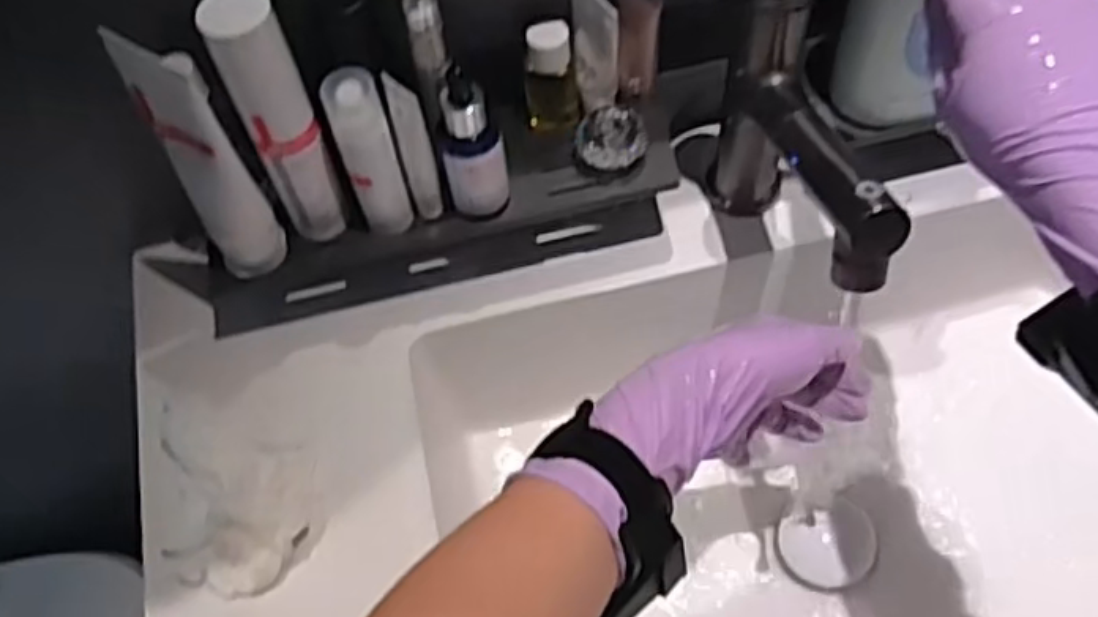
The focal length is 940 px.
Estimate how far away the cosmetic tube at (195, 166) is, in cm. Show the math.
Endpoints: (106, 28), (244, 279)
Real span ≈ 16.0 cm
Span in pixels = √((244 - 106)² + (279 - 28)²) = 286 px
Distance from the camera = focal length · real span / span in pixels = 940 · 16.0 / 286 = 52.6 cm
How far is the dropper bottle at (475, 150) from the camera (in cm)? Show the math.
Endpoints: (455, 64), (481, 219)
Real span ≈ 9.2 cm
Span in pixels = √((481 - 455)² + (219 - 64)²) = 157 px
Distance from the camera = focal length · real span / span in pixels = 940 · 9.2 / 157 = 55.1 cm
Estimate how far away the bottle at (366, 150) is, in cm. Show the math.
Endpoints: (341, 67), (395, 234)
Real span ≈ 10.2 cm
Span in pixels = √((395 - 341)² + (234 - 67)²) = 176 px
Distance from the camera = focal length · real span / span in pixels = 940 · 10.2 / 176 = 54.5 cm
